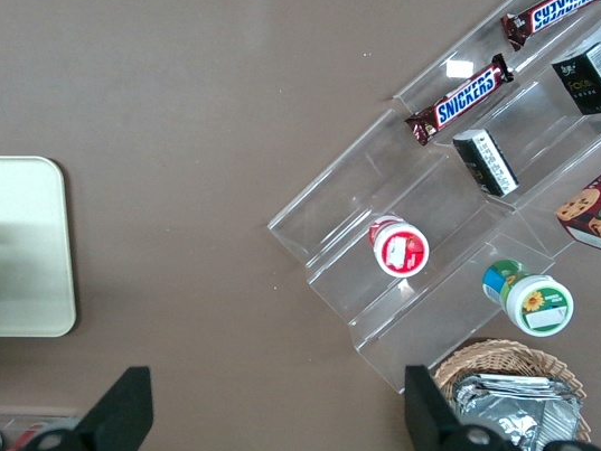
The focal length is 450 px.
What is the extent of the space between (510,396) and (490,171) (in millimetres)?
325

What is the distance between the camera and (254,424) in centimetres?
67.6

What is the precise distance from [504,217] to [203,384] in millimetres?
480

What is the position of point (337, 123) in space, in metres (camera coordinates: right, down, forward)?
(0.050, -0.137, 0.592)

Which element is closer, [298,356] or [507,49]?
[507,49]

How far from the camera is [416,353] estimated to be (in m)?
0.548

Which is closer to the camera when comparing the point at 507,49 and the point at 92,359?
the point at 507,49

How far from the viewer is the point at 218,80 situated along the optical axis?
586 millimetres

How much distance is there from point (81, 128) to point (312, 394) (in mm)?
498

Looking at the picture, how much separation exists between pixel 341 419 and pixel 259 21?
0.573m

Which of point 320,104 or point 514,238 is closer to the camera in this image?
point 514,238

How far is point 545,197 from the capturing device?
1.876 ft

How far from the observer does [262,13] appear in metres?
0.568

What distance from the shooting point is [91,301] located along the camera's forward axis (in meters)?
0.650

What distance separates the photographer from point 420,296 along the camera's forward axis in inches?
20.68

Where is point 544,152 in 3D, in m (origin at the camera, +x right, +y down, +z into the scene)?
(0.322, -0.096, 0.581)

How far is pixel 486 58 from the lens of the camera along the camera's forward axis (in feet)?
1.843
